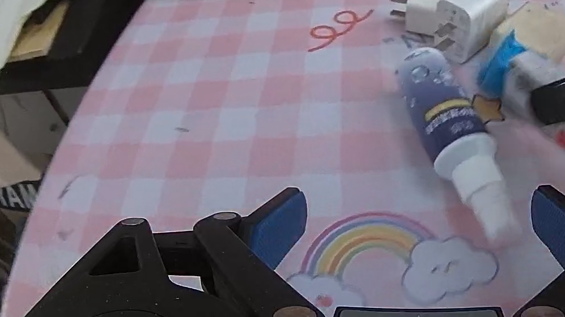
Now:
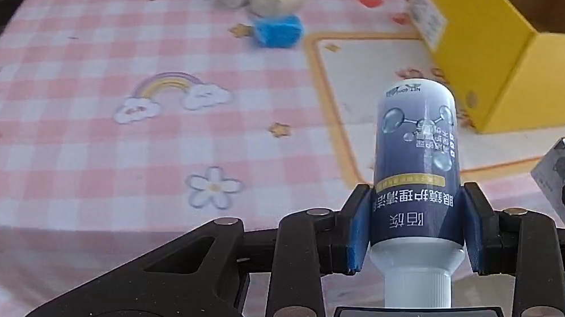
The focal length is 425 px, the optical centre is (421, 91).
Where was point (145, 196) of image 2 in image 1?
out of view
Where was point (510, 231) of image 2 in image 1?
on the gripper
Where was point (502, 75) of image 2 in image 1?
out of view
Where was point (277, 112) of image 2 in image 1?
out of view
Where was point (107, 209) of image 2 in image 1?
out of view
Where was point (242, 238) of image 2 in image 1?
on the gripper
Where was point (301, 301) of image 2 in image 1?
on the gripper
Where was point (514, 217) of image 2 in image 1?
on the gripper
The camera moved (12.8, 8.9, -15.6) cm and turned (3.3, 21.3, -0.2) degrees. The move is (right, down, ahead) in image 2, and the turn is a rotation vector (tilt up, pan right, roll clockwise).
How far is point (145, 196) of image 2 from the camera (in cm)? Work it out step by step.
In image 1: out of view, so can't triangulate
Depth ≈ 24.3 cm
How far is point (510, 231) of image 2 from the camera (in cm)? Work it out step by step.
In image 1: it moves with the camera, so can't triangulate
Depth ≈ 10.3 cm
